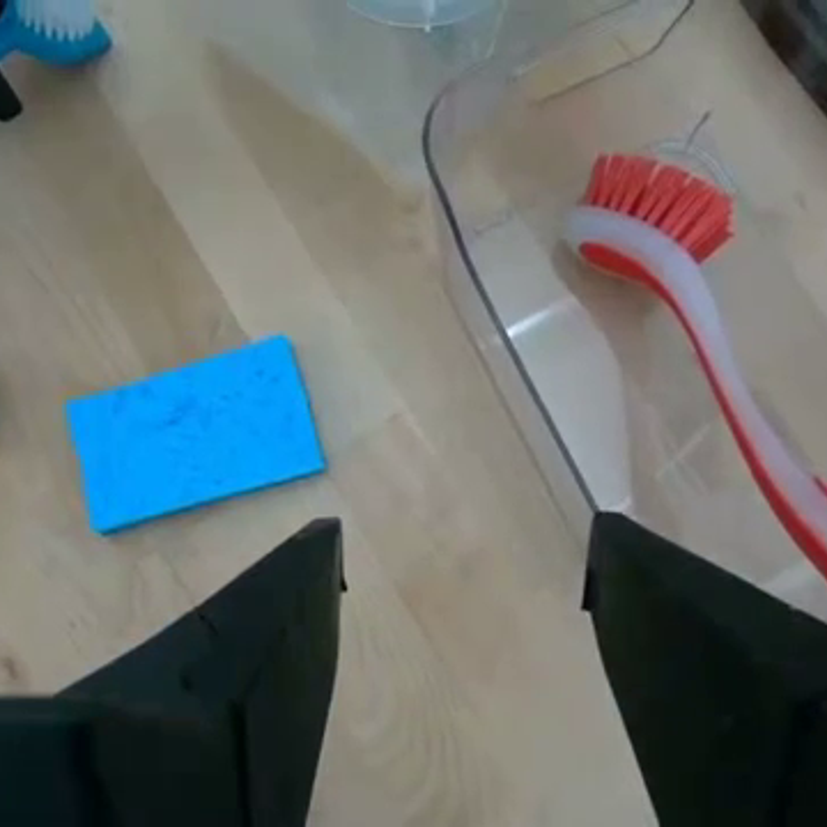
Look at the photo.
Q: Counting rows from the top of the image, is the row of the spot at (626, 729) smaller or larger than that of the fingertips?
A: Larger.
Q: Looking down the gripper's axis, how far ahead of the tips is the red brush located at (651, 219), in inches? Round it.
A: 9in.
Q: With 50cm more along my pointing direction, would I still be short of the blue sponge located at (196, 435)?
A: Nope.
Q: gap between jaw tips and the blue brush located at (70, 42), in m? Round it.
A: 0.36m.
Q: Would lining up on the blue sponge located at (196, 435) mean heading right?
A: Nope.
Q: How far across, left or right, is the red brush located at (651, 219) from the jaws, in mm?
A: 100mm right.
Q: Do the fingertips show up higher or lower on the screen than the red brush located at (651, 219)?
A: Lower.
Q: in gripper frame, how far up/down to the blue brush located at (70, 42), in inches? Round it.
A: 4in up.
